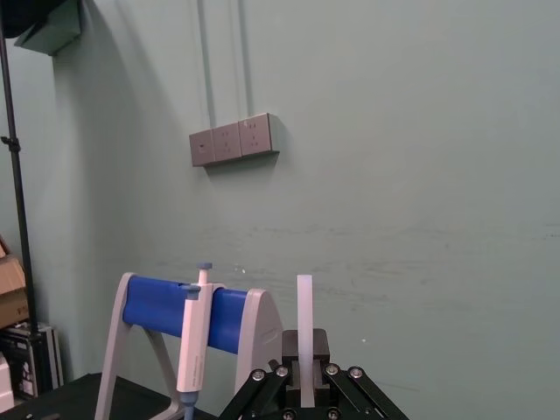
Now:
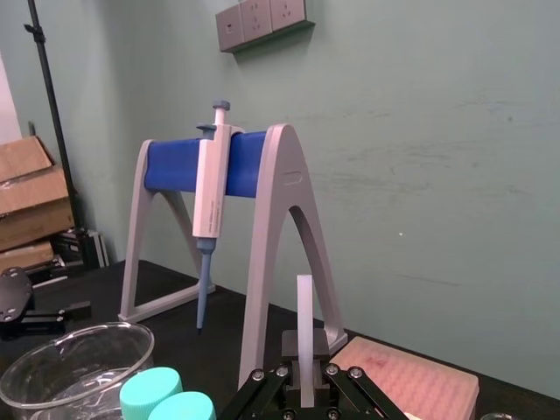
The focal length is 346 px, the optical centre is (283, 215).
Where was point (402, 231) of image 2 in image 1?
[365, 338]
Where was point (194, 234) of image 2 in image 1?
[179, 388]
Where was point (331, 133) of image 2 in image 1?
[296, 245]
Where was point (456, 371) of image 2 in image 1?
out of view
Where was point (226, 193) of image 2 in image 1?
[208, 345]
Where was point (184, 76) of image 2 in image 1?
[155, 181]
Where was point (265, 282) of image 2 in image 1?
out of view
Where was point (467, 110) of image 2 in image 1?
[412, 236]
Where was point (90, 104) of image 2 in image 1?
[55, 196]
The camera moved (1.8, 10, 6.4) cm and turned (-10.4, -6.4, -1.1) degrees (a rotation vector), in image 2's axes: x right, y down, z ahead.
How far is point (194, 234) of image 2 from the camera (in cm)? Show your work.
Same point in image 1: (179, 388)
Lens distortion: small
Without the rotation = (179, 388) rotated by (10.4, 6.4, 1.1) degrees = (223, 311)
Parallax in y = 311 - 234 = 77 px
Pixels from centre = 311 - 215 = 96 px
Depth = (focal length * move down - pixels from centre * move ahead) / parallax = (346 * 10 - 96 * 6.4) / 77 = (3460 - 614.4) / 77 = 2845.6 / 77 = 37.0 cm
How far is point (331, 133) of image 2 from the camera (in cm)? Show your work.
Same point in image 1: (296, 245)
Lens distortion: small
Without the rotation = (296, 245) rotated by (10.4, 6.4, 1.1) degrees = (335, 183)
Parallax in y = 183 - 133 = 50 px
Pixels from centre = 183 - 215 = -32 px
Depth = (focal length * move down - pixels from centre * move ahead) / parallax = (346 * 10 - (-32) * 6.4) / 50 = (3460 - (-204.8)) / 50 = 3664.8 / 50 = 73.3 cm
